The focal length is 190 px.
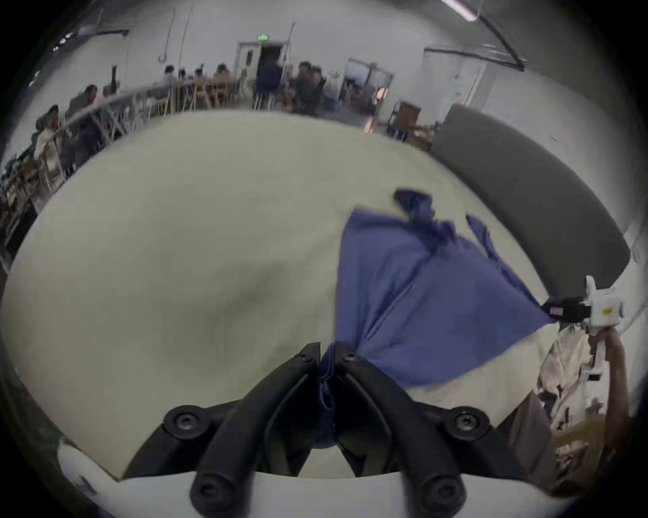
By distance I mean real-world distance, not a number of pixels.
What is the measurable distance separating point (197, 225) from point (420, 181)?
27.49 inches

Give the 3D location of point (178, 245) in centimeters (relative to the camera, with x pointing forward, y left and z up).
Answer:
(20.8, 19.3, 1.9)

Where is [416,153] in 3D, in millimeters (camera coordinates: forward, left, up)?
(1013, -586, 672)

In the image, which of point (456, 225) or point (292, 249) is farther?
point (456, 225)

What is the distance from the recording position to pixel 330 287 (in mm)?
229

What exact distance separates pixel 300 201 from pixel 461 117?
1.436 meters

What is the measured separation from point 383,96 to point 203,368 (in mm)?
8176

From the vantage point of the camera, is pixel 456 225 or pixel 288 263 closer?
pixel 288 263

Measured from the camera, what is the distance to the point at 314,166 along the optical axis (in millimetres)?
441

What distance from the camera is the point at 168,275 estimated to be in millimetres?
178

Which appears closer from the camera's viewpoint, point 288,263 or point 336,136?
point 288,263

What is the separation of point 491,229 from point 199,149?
1.061 m

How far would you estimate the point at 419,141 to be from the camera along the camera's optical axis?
3637 millimetres

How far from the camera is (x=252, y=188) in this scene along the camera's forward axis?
32.1 centimetres

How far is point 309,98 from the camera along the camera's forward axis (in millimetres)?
3004

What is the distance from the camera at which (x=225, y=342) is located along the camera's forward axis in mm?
157

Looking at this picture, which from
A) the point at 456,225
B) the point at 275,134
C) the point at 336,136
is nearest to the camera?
the point at 456,225

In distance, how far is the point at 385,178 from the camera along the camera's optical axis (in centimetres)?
51.8

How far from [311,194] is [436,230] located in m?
0.263

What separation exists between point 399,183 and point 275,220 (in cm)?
42.5

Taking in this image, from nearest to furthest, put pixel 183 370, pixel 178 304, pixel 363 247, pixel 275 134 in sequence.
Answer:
pixel 183 370 < pixel 178 304 < pixel 363 247 < pixel 275 134

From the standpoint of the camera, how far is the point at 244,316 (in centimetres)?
17.9

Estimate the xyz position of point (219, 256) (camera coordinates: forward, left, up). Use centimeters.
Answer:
(21.5, 12.9, 0.3)
